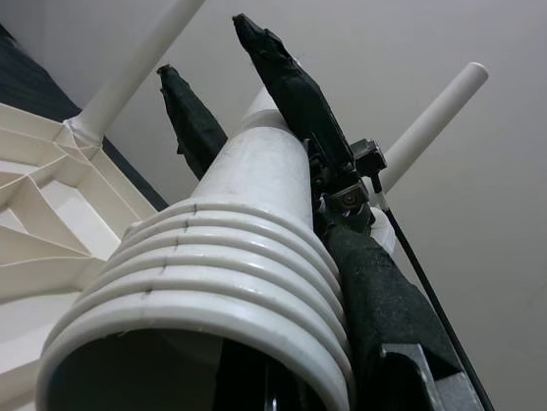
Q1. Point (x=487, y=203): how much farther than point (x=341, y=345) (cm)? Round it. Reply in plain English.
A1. From the viewpoint, point (x=487, y=203) is farther than point (x=341, y=345) by approximately 60 centimeters.

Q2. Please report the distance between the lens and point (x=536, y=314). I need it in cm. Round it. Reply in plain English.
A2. The depth at point (x=536, y=314) is 66 centimeters.

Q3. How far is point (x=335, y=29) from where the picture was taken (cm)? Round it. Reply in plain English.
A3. Looking through the camera, point (x=335, y=29) is about 71 centimeters away.

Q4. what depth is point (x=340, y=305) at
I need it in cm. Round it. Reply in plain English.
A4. The distance between the lens and point (x=340, y=305) is 6 centimeters.

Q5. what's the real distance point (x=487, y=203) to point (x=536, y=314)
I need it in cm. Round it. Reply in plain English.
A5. In the real scene, point (x=487, y=203) and point (x=536, y=314) are separated by 21 centimeters, point to point.

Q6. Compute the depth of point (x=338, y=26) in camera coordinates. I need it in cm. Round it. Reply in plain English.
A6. Along the camera's viewing axis, point (x=338, y=26) is 71 centimeters out.

